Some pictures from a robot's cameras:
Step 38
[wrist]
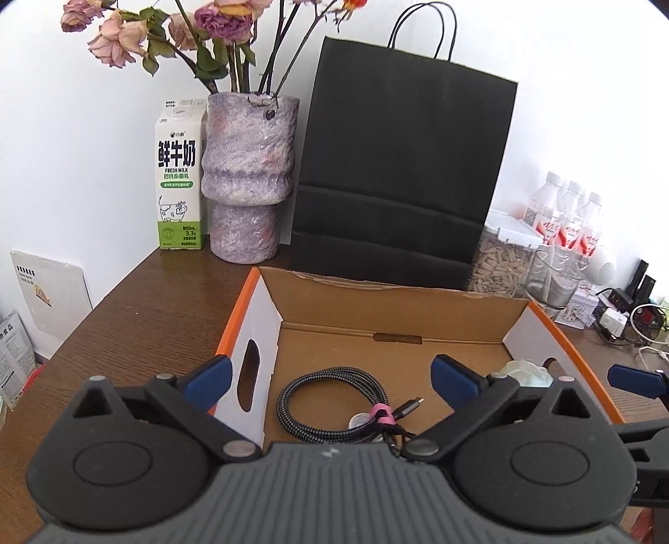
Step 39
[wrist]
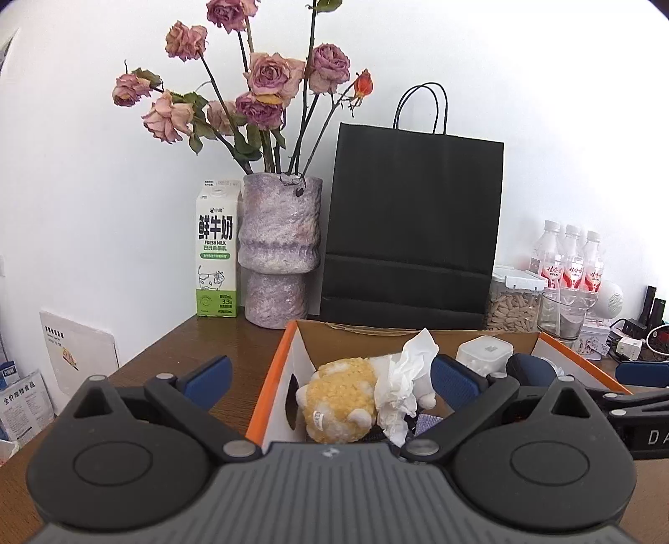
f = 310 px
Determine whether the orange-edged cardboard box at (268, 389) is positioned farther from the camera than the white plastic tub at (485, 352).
no
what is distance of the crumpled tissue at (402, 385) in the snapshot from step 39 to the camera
approximately 200 millimetres
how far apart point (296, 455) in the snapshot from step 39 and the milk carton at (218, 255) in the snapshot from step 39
approximately 479 millimetres
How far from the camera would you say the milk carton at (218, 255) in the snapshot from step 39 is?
approximately 493 millimetres
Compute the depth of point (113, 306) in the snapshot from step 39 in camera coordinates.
approximately 663 millimetres
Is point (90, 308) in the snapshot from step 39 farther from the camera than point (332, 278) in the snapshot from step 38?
yes
